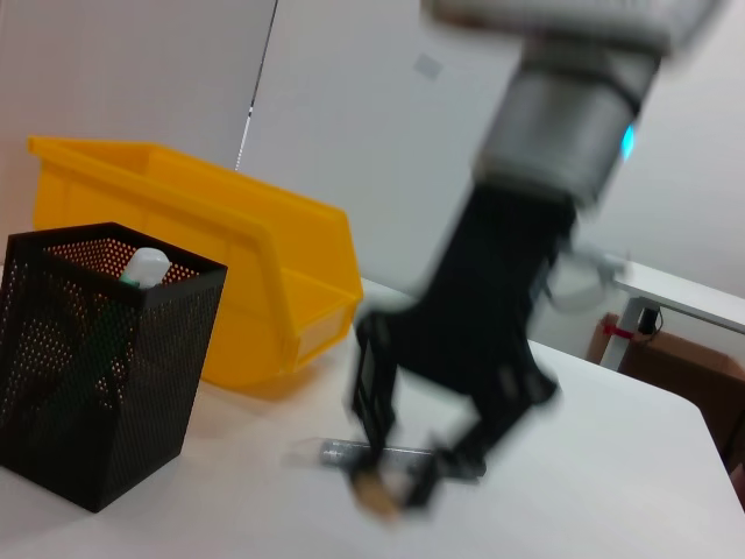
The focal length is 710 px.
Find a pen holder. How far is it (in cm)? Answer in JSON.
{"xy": [101, 354], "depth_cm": 30.4}
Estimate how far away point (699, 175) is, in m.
2.442
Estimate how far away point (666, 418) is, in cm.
67.4
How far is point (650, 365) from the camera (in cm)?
224.8
